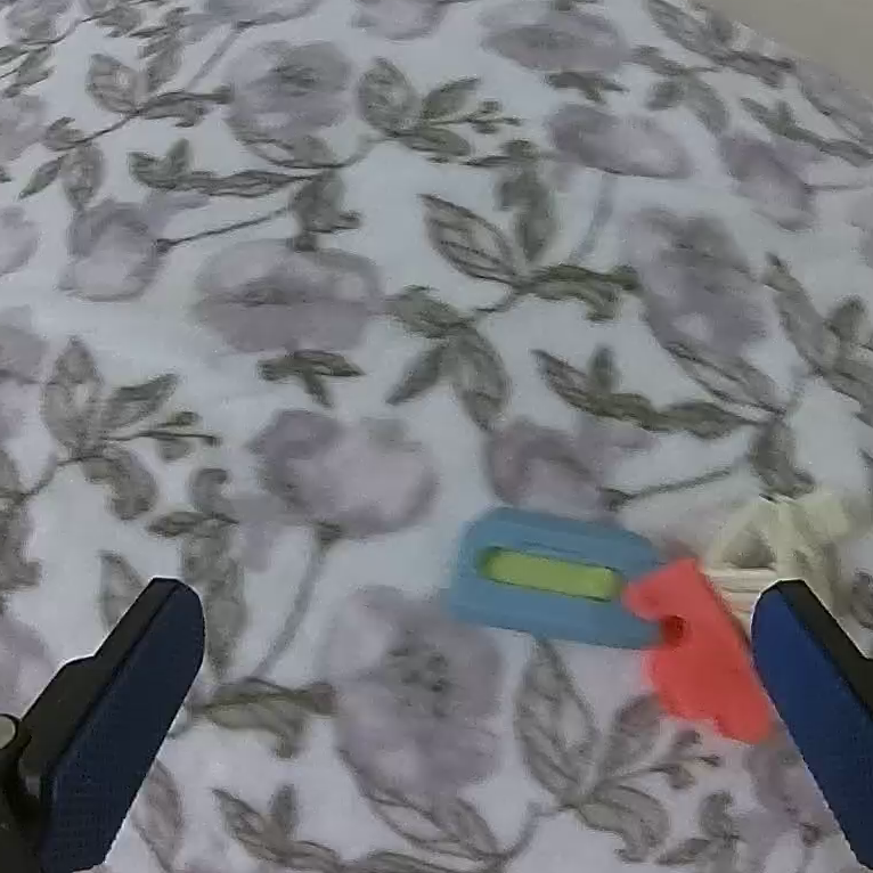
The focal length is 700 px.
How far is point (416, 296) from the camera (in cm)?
26.8
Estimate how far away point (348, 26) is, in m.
0.326
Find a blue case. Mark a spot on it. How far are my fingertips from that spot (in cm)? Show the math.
Where the fingertips would meet: at (472, 575), depth ≈ 13.1 cm
Blue case: at (479, 598), depth ≈ 21.4 cm
Forward = object depth - fingertip depth = 21.4 - 13.1 = 8.3 cm
Right of the fingertips ≈ 0.2 cm
Down from the fingertips ≈ 3.0 cm
Distance = sqrt(forward^2 + right^2 + down^2) = sqrt(8.3^2 + 0.2^2 + 3.0^2) = 8.8 cm
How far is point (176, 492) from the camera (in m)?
0.232
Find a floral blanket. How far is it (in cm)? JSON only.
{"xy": [226, 228], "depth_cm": 27.5}
